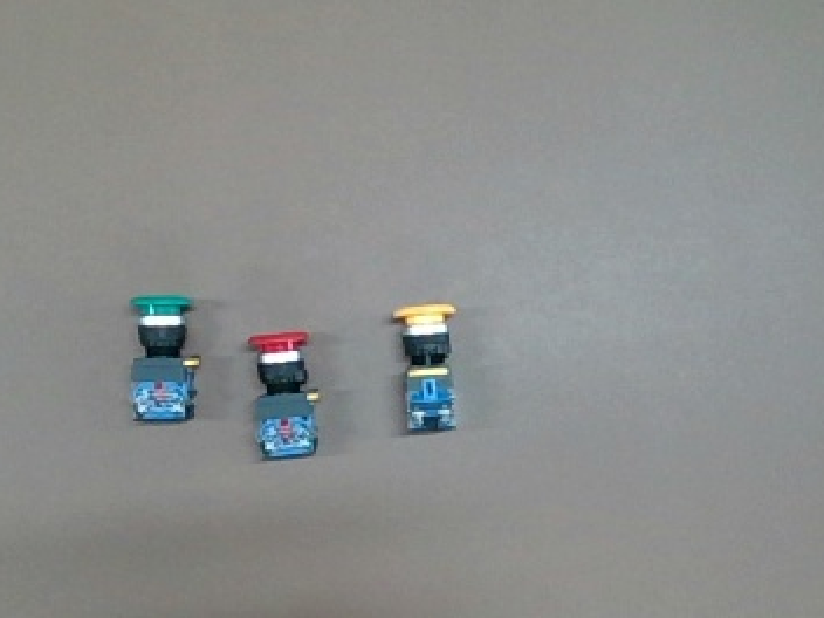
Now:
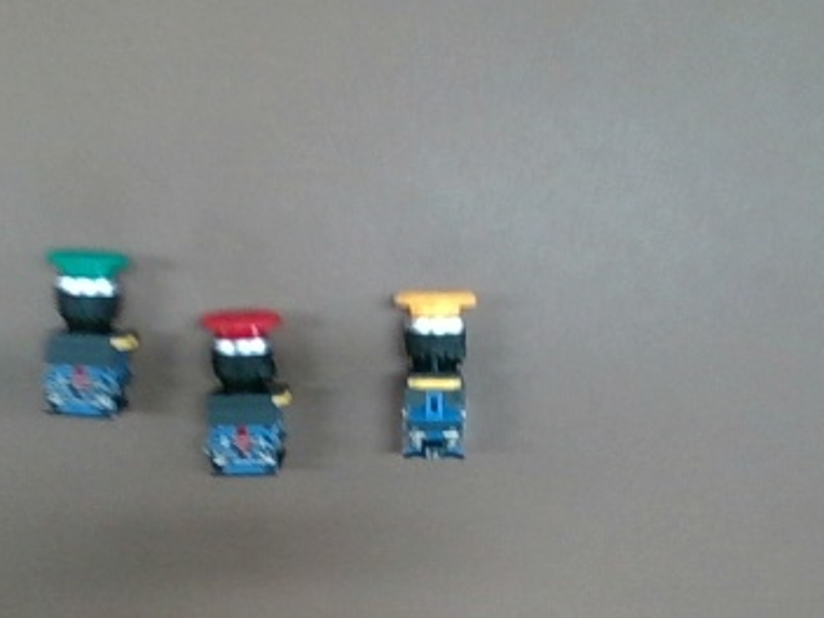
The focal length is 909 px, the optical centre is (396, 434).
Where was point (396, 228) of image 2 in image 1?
[391, 263]
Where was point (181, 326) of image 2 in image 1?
[233, 350]
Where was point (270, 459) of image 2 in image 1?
[307, 443]
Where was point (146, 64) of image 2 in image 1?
[198, 158]
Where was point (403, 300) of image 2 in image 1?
[400, 314]
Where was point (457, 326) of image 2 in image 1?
[442, 329]
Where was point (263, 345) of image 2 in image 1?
[296, 355]
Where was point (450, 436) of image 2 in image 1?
[444, 413]
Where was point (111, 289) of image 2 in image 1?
[178, 323]
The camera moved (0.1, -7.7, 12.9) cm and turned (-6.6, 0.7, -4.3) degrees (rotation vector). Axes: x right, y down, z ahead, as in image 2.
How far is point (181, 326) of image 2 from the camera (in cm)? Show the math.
Match in image 1: (233, 350)
Lens distortion: small
With the camera's turn undone = (233, 350) rotated by (6.6, -0.7, 4.3) degrees = (229, 230)
Parallax in y = 230 - 326 = -96 px
Pixels from centre = 230 - 434 = -204 px
Depth = (focal length * move down - pixels from centre * move ahead) / parallax = (909 * (-7.7) - (-204) * 12.9) / (-96) = (-6999.3 - (-2631.6)) / (-96) = -4367.7 / (-96) = 45.5 cm
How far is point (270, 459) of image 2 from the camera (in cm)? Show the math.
Match in image 1: (307, 443)
Lens distortion: small
With the camera's turn undone = (307, 443) rotated by (6.6, -0.7, 4.3) degrees = (299, 331)
Parallax in y = 331 - 459 = -128 px
Pixels from centre = 331 - 434 = -103 px
Depth = (focal length * move down - pixels from centre * move ahead) / parallax = (909 * (-7.7) - (-103) * 12.9) / (-128) = (-6999.3 - (-1328.7)) / (-128) = -5670.6 / (-128) = 44.3 cm
